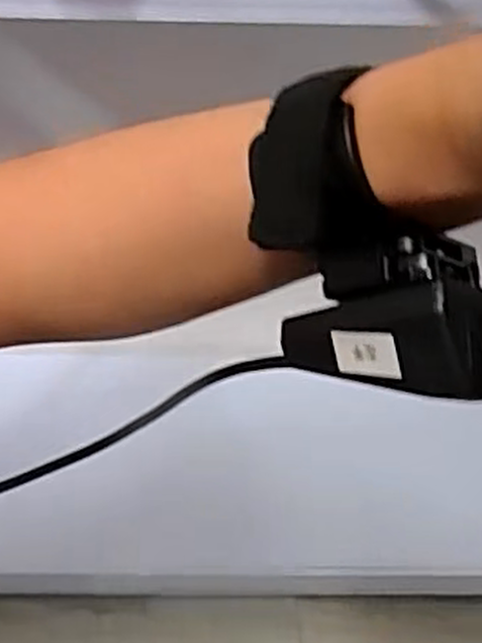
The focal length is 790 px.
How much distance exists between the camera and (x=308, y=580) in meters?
1.08

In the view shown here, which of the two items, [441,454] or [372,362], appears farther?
[441,454]

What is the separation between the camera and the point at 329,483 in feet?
3.41

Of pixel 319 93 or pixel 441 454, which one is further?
pixel 441 454

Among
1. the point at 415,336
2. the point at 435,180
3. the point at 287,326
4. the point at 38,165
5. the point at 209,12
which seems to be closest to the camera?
the point at 435,180

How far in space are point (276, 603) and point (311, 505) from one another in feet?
0.64

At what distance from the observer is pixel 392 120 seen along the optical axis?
19.2cm

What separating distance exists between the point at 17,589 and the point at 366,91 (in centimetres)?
99.8

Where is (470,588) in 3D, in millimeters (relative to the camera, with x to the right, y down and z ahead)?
(299, 346, 1083)

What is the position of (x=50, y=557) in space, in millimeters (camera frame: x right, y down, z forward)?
(-247, 305, 1051)

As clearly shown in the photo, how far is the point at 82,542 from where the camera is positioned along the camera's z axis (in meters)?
1.05

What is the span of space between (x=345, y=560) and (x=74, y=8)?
2.551ft

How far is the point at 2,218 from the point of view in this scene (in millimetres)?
293

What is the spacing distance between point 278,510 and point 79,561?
0.27 meters

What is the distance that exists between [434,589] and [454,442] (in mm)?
226

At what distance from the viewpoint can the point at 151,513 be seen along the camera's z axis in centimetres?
105.7

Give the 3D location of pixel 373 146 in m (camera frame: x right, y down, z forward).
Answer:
(0.033, -0.044, 0.198)

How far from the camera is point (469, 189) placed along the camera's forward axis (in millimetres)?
187

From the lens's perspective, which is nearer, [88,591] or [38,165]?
[38,165]

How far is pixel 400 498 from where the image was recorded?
3.393 feet

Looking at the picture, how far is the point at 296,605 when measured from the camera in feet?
3.76

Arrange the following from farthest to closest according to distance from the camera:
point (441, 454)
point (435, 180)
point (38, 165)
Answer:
point (441, 454)
point (38, 165)
point (435, 180)

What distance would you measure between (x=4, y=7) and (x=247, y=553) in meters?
0.75
